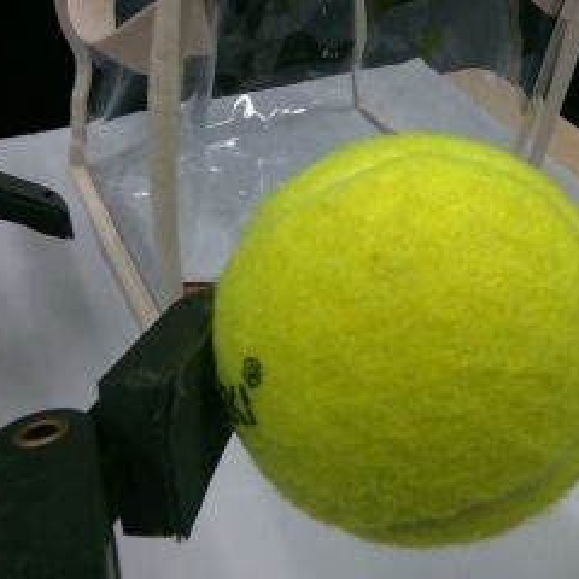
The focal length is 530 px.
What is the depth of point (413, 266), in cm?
6.3
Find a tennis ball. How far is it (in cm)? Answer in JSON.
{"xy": [418, 331], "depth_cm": 6.3}
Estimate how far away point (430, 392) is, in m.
0.06
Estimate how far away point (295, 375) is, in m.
0.07
